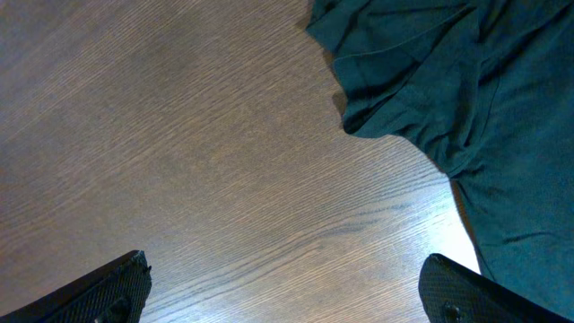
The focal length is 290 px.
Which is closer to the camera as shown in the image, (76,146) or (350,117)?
(350,117)

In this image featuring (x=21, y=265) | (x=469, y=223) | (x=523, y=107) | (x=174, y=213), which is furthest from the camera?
(x=21, y=265)

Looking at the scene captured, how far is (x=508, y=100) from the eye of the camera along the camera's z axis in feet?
0.85

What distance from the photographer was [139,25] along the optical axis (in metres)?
0.29

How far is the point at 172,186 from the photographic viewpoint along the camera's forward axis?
1.031ft

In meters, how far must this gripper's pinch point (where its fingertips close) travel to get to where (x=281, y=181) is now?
0.20

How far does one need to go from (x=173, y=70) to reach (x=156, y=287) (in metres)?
0.25

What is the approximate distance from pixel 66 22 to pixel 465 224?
45.5 centimetres

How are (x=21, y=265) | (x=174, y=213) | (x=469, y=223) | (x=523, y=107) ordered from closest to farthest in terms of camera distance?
(x=523, y=107) → (x=469, y=223) → (x=174, y=213) → (x=21, y=265)

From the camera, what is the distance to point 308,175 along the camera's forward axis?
0.968 feet

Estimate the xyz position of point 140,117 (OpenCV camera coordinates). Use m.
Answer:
(-0.153, -0.046, 0.307)

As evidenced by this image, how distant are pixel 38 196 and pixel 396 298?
0.42m

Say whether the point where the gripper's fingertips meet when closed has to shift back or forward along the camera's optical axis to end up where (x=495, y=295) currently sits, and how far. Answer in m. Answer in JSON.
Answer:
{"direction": "back", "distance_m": 0.030}

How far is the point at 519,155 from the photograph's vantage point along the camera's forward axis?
26.4 cm

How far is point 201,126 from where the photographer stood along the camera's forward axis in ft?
0.98

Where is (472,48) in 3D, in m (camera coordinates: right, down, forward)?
(0.162, -0.097, 0.248)

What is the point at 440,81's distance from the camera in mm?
254

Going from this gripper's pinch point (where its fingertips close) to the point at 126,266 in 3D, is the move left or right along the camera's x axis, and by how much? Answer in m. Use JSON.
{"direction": "left", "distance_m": 0.045}

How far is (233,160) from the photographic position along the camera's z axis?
0.990 feet

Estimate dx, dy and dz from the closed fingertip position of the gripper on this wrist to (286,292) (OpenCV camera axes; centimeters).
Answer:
(0.3, 11.0, 22.3)

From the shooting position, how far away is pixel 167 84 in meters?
0.30

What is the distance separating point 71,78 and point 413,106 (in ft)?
1.15

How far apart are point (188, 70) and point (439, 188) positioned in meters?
0.27

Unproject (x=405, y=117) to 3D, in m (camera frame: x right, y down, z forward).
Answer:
(0.112, -0.040, 0.267)

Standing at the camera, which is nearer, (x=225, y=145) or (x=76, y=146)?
(x=225, y=145)

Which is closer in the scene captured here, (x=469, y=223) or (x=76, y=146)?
(x=469, y=223)

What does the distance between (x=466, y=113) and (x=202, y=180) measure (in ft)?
0.86
